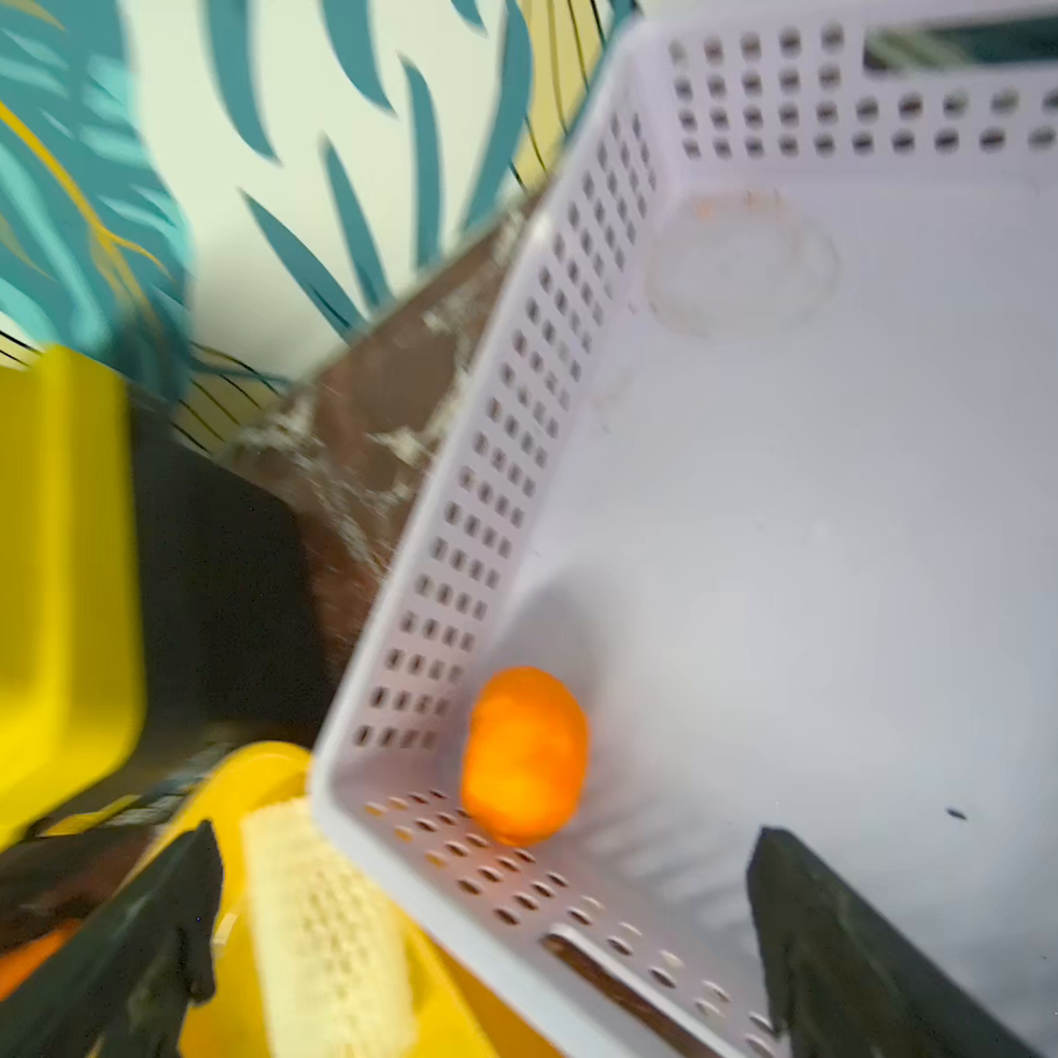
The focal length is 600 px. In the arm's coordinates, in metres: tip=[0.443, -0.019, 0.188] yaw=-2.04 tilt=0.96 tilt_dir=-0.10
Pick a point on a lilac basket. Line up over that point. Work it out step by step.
Lilac basket: pixel (563, 368)
Spot straight below the gripper: (676, 825)
Offset right in the picture ~ -0.023 m
Offset up in the picture ~ 0.183 m
Picture right, in the arm's axes = (cos(yaw), sin(yaw)) = (cos(-2.04), sin(-2.04)) = (-0.452, -0.892)
Picture up, in the arm's axes = (-sin(yaw), cos(yaw)) = (0.892, -0.452)
Move = offset right * picture right + offset up * picture up = -0.023 * (-0.452, -0.892) + 0.183 * (0.892, -0.452) = (0.174, -0.062) m
Goal = tip + move = (0.443, -0.019) + (0.174, -0.062) = (0.617, -0.081) m
Distance to move = sqrt(0.174**2 + (-0.062)**2) = 0.185 m
Lined up already (within 0.02 m)? 0.185 >= 0.02, so no
